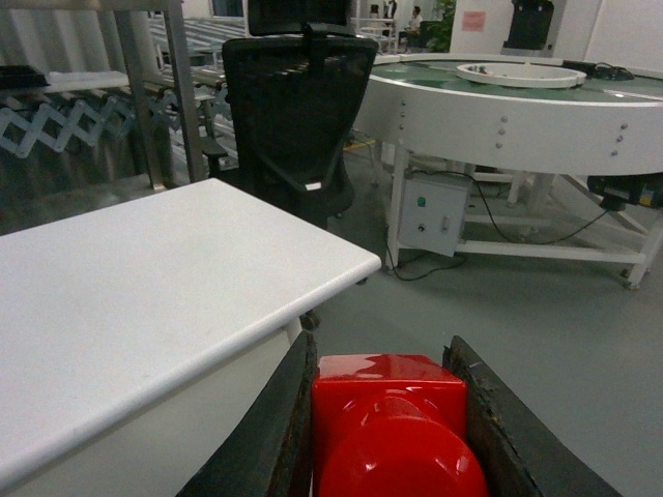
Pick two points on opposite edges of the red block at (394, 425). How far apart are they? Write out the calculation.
Physical size ≈ 3.0 cm
Opposite edges: (313, 425), (466, 425)
Apparent size = 466 - 313 = 153 px
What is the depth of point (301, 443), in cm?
7.8
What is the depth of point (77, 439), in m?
0.387
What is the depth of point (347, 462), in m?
0.066
